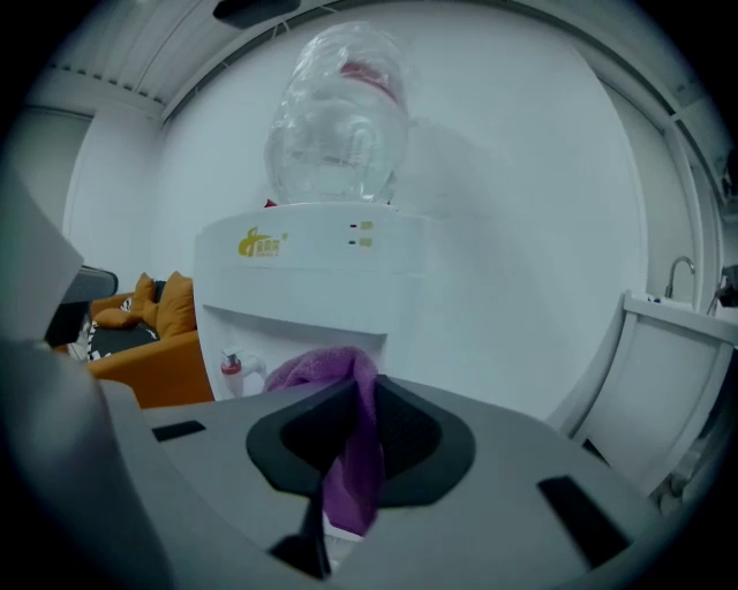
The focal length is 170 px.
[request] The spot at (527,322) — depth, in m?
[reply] 0.372 m
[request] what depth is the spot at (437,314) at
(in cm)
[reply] 43.6 cm
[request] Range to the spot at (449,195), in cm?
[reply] 41.9 cm
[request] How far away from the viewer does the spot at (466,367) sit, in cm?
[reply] 41.0 cm
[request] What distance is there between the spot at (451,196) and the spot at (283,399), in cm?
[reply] 54.2 cm
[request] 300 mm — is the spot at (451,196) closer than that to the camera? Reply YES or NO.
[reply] NO
